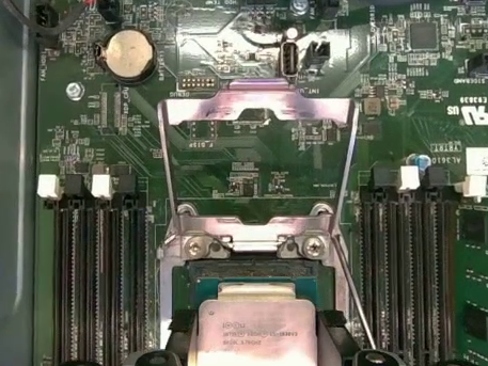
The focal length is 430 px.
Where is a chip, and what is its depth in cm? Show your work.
Location: (423, 34)
Edge pixels: (409, 36), (437, 36)
Apparent span = 437 - 409 = 28 px
True span ~ 1.2 cm
Depth = focal length * true span / apparent span = 430 * 1.2 / 28 = 18.4 cm
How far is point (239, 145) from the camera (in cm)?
17.5
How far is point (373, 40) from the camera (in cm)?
17.7
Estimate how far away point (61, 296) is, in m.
0.171
